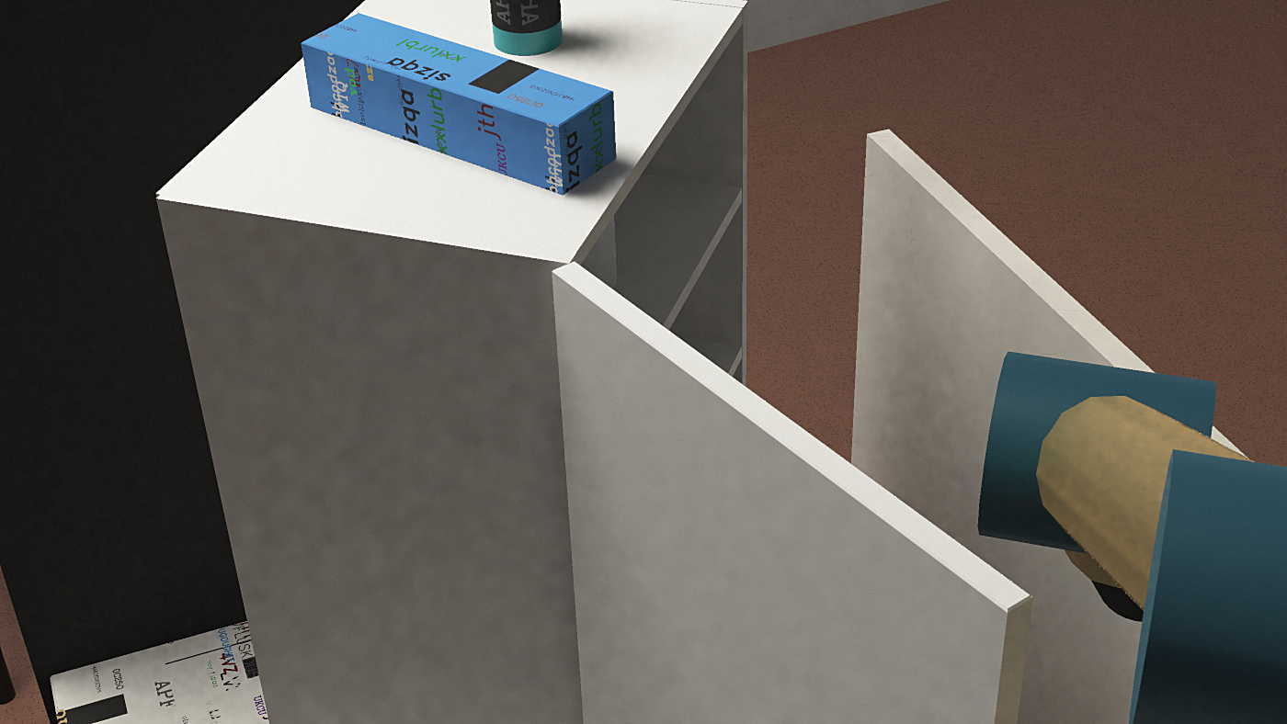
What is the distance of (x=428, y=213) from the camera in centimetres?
94.3

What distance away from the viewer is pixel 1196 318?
284.3 cm

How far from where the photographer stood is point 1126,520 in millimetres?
719

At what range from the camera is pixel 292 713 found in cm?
118.3

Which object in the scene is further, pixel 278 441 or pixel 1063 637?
pixel 1063 637

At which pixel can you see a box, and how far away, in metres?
(461, 102), 0.965 metres

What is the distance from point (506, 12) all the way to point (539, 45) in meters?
0.029

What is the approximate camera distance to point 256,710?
138.5 cm

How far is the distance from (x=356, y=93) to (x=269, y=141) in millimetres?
56

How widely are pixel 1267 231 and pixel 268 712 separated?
2.312 meters

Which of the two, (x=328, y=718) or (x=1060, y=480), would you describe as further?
(x=328, y=718)

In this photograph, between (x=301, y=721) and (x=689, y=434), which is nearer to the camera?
(x=689, y=434)

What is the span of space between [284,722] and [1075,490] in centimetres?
59.9

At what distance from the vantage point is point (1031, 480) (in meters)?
0.916

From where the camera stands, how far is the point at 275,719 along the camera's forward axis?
119.3cm

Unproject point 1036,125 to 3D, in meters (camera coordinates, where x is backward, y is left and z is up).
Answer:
(-3.375, -0.736, 0.443)

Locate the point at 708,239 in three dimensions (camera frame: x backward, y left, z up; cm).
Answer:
(-116.2, -4.2, 7.9)

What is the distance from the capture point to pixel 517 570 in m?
1.037
